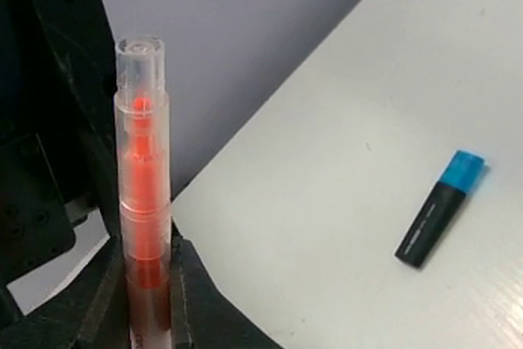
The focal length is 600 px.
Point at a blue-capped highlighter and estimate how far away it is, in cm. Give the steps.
Pixel: (464, 171)
Edges: (405, 261), (474, 155)
Size in the image = √((474 − 405)² + (261 − 155)²) = 126 px
Real size ≈ 10.4 cm
Depth = focal length × real size / size in the image = 600 × 10.4 / 126 = 49.5 cm
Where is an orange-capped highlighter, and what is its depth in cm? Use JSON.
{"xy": [141, 103], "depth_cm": 10.8}
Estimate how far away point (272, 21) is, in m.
0.744
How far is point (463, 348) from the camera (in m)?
0.432
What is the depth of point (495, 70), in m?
0.530
